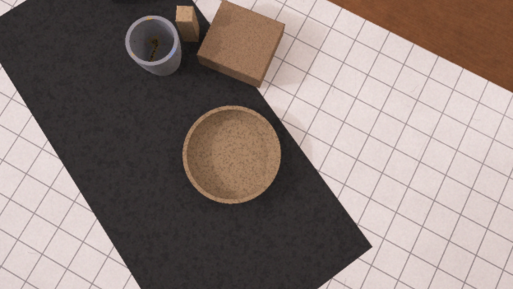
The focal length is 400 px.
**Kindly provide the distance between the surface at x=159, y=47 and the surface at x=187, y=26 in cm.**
Approximately 5.2 cm.

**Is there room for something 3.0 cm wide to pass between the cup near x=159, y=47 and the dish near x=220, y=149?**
Yep.

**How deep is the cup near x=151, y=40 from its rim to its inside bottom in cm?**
Approximately 5.0 cm.

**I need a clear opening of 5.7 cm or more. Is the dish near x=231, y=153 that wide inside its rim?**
Yep.

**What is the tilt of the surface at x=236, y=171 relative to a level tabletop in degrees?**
Approximately 0 deg.

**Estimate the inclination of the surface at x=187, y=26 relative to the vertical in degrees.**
Approximately 0 deg.

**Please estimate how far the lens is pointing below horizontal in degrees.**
Approximately 82 deg.

